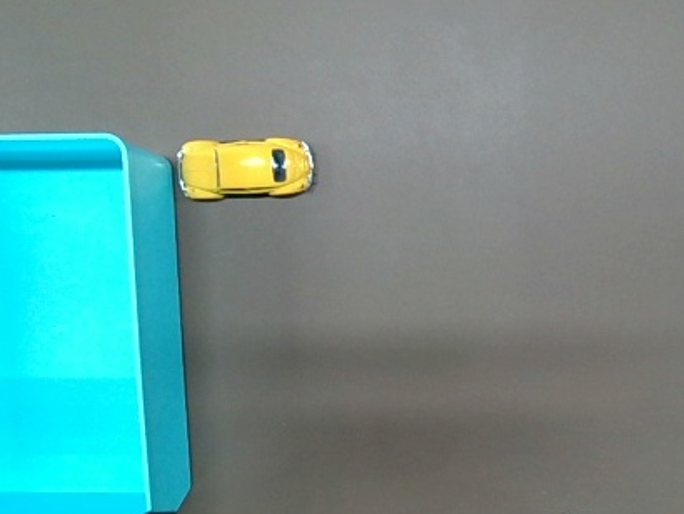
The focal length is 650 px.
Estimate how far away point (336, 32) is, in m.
0.528
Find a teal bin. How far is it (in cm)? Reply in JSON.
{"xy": [32, 394], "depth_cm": 57.9}
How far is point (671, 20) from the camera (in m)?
0.518
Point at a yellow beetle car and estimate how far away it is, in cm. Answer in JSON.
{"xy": [272, 167], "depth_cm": 51.5}
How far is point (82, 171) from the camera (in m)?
0.550
